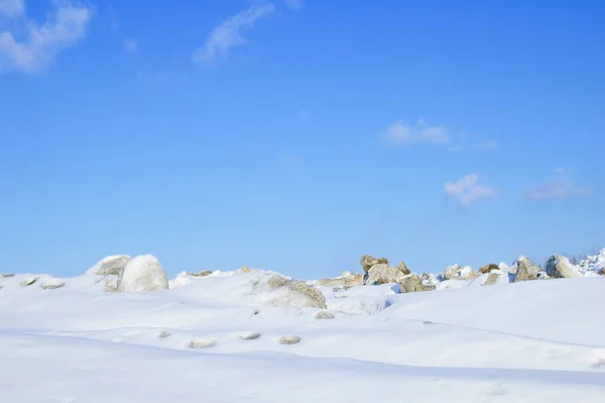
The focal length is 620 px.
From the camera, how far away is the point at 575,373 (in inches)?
154

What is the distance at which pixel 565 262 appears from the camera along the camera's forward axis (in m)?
11.2

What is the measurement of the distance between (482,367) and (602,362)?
88 cm

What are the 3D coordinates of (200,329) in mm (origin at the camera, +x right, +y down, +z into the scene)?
(-1035, 1295, 6258)

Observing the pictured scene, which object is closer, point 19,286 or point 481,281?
point 19,286

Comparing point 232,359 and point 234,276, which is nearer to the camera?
point 232,359

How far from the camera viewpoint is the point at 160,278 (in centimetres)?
952

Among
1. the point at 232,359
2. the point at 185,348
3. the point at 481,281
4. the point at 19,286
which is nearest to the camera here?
the point at 232,359

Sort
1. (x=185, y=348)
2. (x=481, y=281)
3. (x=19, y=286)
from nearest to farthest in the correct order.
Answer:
(x=185, y=348)
(x=19, y=286)
(x=481, y=281)

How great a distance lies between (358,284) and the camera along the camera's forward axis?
49.9 feet

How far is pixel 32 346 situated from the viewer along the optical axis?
4336mm

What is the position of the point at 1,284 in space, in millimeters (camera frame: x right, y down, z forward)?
(-5047, 1386, 10375)

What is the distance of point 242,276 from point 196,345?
3.14m

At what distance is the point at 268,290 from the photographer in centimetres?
773

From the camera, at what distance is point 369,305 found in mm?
9352

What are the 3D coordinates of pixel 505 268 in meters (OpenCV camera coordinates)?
(5.04, 1.65, 15.35)

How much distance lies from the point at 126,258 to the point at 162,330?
6058mm

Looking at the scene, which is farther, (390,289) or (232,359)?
(390,289)

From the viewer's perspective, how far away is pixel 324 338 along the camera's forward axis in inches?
212

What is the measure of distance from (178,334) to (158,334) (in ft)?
0.68

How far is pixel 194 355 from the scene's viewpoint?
4.35 meters

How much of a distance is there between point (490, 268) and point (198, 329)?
35.6ft

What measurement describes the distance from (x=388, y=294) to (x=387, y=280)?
10.6 ft
